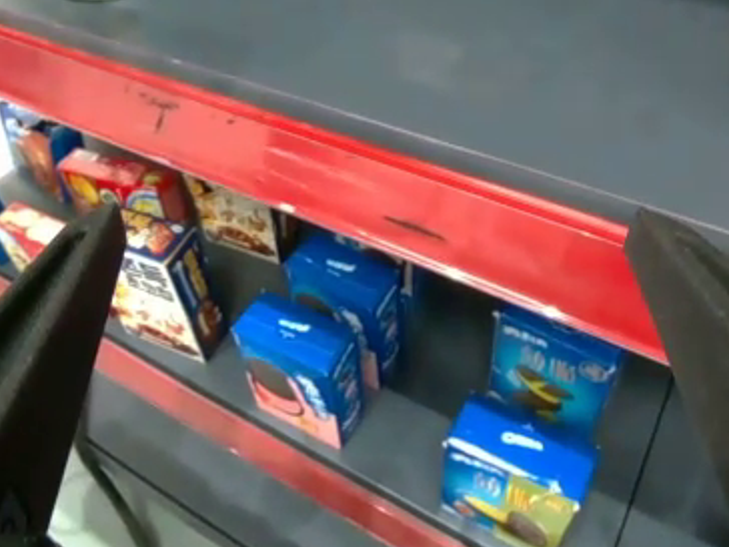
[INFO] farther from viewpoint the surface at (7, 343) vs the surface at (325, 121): The surface at (325, 121).
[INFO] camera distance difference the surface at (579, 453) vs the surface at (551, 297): 8.8 inches.
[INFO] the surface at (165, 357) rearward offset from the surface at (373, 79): 16.2 inches.
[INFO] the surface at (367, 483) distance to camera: 23.9 inches.
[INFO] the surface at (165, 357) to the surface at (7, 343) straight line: 24.8 inches.
